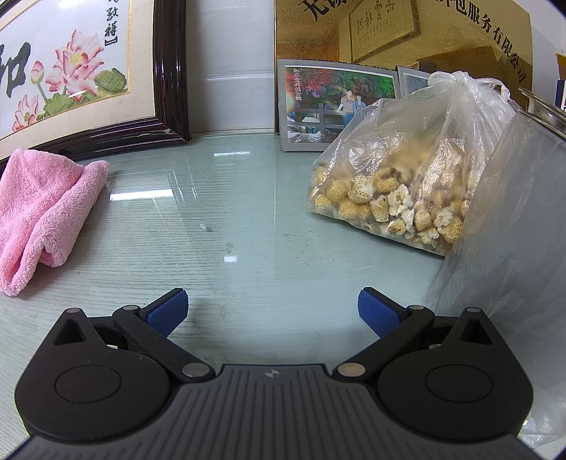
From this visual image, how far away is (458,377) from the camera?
44 millimetres

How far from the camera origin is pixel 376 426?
37 mm

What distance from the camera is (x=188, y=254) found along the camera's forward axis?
19.4 cm

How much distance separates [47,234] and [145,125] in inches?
9.69

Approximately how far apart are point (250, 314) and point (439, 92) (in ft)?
0.826

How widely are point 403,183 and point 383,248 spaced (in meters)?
0.054

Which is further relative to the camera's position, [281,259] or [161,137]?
[161,137]

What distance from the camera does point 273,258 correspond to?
0.192m

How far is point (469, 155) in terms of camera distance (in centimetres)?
15.5

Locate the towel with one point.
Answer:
(39, 209)

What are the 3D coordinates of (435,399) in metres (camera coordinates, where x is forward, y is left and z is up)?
(0.040, -0.034, -0.036)

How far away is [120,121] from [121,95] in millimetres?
44

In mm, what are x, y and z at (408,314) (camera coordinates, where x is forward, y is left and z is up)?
(86, -50, -31)

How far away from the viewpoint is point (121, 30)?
0.267m

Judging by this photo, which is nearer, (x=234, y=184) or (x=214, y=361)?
(x=214, y=361)

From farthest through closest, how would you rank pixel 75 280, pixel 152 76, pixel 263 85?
pixel 263 85
pixel 152 76
pixel 75 280

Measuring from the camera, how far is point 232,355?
13.4 centimetres

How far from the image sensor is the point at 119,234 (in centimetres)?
21.3
